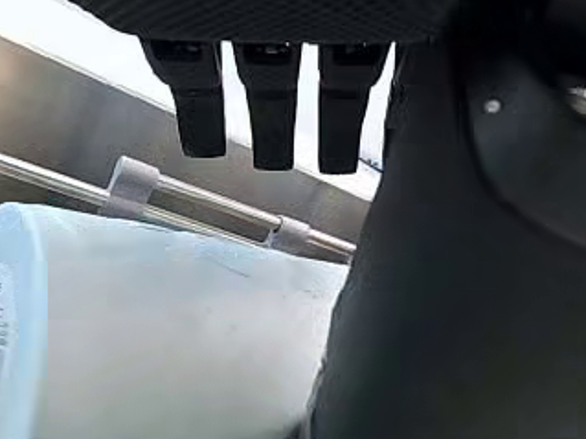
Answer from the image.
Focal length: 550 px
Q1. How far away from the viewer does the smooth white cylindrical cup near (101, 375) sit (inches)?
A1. 3.6 in

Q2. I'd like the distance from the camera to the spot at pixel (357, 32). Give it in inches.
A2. 2.7 in

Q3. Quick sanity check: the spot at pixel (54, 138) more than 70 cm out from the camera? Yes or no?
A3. no

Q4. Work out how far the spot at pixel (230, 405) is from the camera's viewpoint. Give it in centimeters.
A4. 10.3 cm

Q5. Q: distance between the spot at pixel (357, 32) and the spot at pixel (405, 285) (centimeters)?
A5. 3.2 cm

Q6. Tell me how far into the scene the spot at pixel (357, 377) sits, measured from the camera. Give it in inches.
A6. 2.7 in

